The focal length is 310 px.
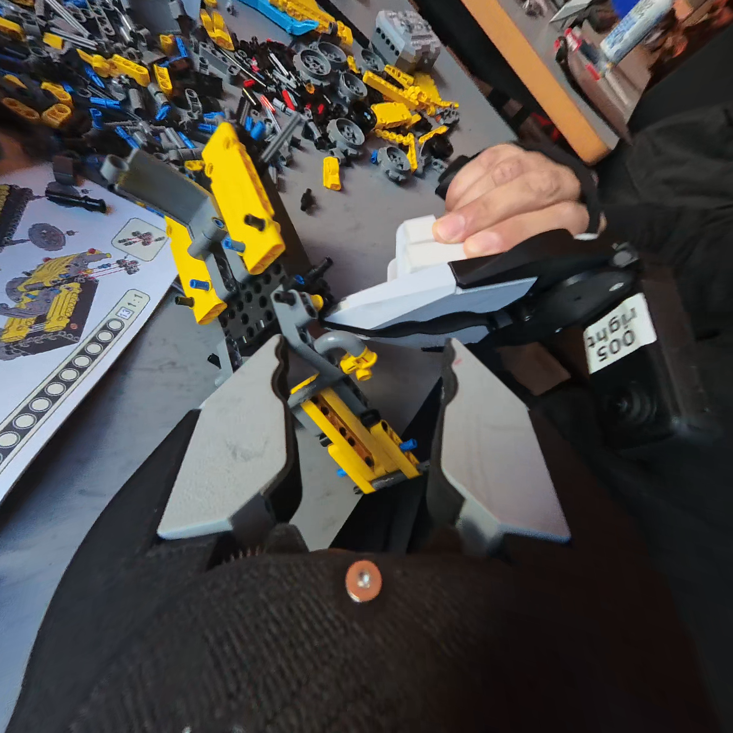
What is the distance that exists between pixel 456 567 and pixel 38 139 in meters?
0.280

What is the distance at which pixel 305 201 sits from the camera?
24.5 cm

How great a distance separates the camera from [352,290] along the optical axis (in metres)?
0.247

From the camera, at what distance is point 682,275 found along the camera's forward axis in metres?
0.272

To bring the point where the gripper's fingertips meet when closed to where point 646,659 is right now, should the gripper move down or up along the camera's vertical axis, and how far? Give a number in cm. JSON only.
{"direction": "down", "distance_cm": 5.8}

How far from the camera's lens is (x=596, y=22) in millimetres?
784

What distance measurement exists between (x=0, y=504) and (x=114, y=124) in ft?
0.710

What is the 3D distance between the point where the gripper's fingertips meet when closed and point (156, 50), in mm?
270

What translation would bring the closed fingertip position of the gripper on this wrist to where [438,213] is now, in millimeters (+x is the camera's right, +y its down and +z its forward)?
(80, -154, 188)

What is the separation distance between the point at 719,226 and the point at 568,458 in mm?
336

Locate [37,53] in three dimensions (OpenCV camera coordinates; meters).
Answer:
(-0.190, -0.180, 0.177)

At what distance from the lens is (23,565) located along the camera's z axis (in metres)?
0.121

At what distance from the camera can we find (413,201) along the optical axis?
0.325 meters

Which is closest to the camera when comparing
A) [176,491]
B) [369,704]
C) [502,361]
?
[369,704]

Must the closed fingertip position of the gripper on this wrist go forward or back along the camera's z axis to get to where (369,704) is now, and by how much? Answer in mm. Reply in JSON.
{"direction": "back", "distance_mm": 114}

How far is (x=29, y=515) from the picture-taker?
0.126 metres

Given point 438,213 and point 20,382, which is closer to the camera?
point 20,382

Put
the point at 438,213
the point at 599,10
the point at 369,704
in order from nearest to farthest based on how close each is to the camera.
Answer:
the point at 369,704 → the point at 438,213 → the point at 599,10

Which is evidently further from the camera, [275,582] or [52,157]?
[52,157]

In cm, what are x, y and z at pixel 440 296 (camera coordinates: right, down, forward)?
(3.4, -3.2, 14.0)

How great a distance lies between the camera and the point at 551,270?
140 mm

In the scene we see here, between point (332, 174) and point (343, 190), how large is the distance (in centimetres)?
1.6

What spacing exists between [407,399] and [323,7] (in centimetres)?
47.3

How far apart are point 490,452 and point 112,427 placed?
0.169 meters

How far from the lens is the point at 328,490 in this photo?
186 millimetres

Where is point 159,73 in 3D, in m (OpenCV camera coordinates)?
(-0.146, -0.207, 0.217)

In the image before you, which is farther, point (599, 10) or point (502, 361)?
point (599, 10)
